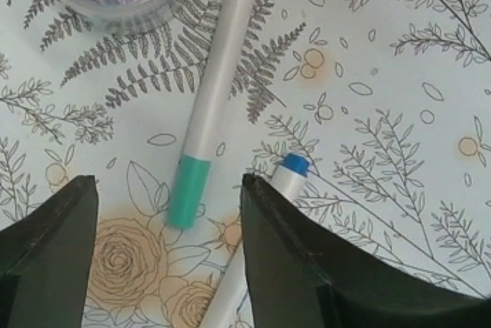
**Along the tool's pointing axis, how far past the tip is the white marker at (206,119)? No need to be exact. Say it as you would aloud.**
seven centimetres

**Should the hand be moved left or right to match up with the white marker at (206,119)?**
right

